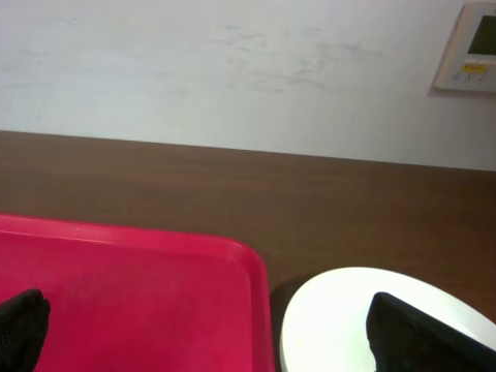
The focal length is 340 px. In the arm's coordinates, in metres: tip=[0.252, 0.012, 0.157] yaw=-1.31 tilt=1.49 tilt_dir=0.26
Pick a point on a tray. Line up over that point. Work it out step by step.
Tray: at (157, 293)
Going straight down, the gripper lands: below the picture
Gap right in the picture ≈ -0.037 m
Gap up in the picture ≈ 0.156 m
Picture right, in the arm's axes = (cos(yaw), sin(yaw)) = (cos(-1.31), sin(-1.31)) = (0.258, -0.966)
Picture up, in the arm's axes = (-sin(yaw), cos(yaw)) = (0.966, 0.258)
Move = gap right × picture right + gap up × picture up = -0.037 × (0.258, -0.966) + 0.156 × (0.966, 0.258) = (0.141, 0.076) m
New position = tip + move = (0.252, 0.012) + (0.141, 0.076) = (0.393, 0.088) m
Length of the move = √(0.141² + 0.076²) = 0.160 m
Already lined up (within 0.02 m)? 0.160 ≥ 0.02, so no
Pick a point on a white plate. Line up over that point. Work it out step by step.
White plate: at (324, 344)
Going straight down, the gripper lands: below the picture
Gap right in the picture ≈ 0.104 m
Gap up in the picture ≈ 0.107 m
Picture right, in the arm's axes = (cos(yaw), sin(yaw)) = (cos(-1.31), sin(-1.31)) = (0.258, -0.966)
Picture up, in the arm's axes = (-sin(yaw), cos(yaw)) = (0.966, 0.258)
Move = gap right × picture right + gap up × picture up = 0.104 × (0.258, -0.966) + 0.107 × (0.966, 0.258) = (0.130, -0.073) m
New position = tip + move = (0.252, 0.012) + (0.130, -0.073) = (0.382, -0.061) m
Length of the move = √(0.130² + (-0.073)²) = 0.149 m
Already lined up (within 0.02 m)? 0.149 ≥ 0.02, so no
